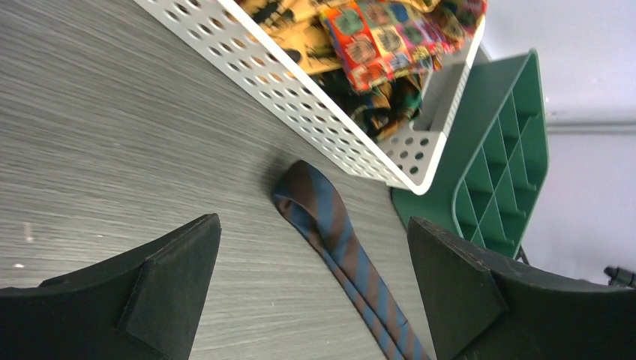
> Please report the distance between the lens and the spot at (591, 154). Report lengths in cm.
72.9 centimeters
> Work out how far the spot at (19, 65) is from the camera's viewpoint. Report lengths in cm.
16.1 centimeters
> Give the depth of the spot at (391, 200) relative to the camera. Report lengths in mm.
393 millimeters
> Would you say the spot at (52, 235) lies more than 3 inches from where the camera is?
yep
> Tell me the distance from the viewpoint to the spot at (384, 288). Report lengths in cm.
38.1 centimeters
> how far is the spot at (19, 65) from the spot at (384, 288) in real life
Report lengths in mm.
367 millimeters
